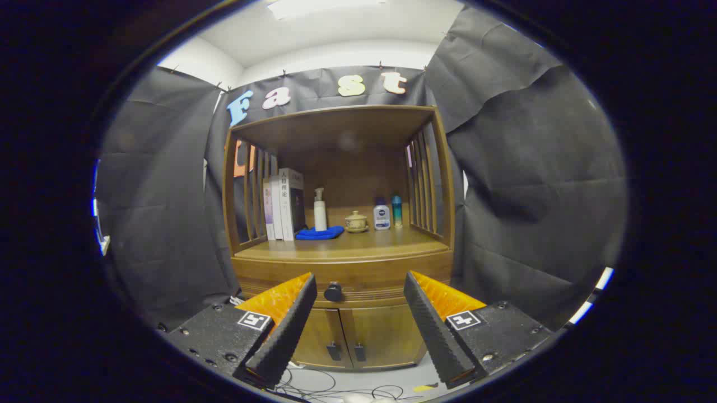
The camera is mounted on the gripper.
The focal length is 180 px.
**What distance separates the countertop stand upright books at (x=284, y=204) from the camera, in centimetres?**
55.2 cm.

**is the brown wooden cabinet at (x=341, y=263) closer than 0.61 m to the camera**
Yes.

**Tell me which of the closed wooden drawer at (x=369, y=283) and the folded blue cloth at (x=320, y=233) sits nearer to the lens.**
The closed wooden drawer.

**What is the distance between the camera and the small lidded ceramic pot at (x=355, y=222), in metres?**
0.641 m.

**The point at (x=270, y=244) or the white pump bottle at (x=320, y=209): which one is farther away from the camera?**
The white pump bottle at (x=320, y=209).

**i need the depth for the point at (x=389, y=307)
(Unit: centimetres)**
35.3 cm.

